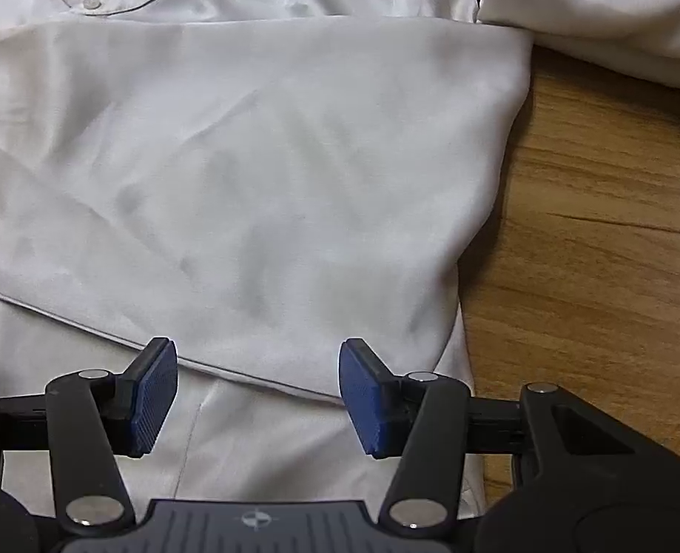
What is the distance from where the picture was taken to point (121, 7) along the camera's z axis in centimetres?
27.3

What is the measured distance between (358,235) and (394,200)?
2.2 cm

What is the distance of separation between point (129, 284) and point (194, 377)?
2.02 inches

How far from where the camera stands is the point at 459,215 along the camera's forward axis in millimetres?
230

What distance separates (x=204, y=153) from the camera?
0.246 meters

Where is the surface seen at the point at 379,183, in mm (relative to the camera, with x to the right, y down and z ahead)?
(18, -40, 237)

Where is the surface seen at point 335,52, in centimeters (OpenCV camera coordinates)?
(-0.1, -10.8, 25.1)

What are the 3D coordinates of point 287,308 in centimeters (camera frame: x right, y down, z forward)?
(-2.2, 1.4, 23.2)

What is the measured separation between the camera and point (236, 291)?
234mm

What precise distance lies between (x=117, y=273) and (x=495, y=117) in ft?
0.619

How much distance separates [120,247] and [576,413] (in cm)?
21.2

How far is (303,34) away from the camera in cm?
25.5

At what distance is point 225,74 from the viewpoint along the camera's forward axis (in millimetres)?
253

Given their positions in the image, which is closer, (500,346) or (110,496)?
(110,496)

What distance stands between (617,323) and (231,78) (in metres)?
0.219

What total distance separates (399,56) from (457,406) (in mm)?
204

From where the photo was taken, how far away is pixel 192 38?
0.254 meters

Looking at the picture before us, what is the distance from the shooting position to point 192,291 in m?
0.233

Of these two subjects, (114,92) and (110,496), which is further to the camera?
(114,92)

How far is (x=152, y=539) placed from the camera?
0.168 ft
